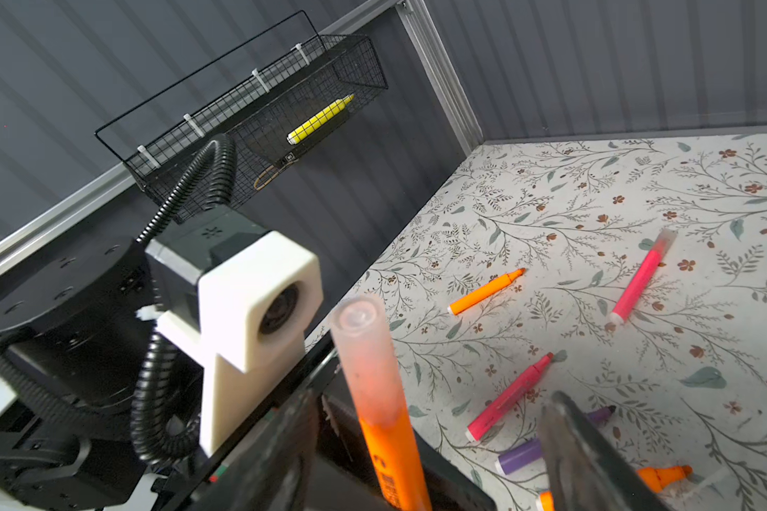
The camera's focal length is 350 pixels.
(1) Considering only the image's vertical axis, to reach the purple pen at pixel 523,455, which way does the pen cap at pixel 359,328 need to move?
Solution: down
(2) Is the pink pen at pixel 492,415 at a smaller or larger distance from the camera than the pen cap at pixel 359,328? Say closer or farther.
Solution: farther
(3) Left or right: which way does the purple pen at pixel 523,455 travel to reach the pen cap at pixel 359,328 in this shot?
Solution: left
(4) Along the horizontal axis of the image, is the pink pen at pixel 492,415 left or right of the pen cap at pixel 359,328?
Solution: right
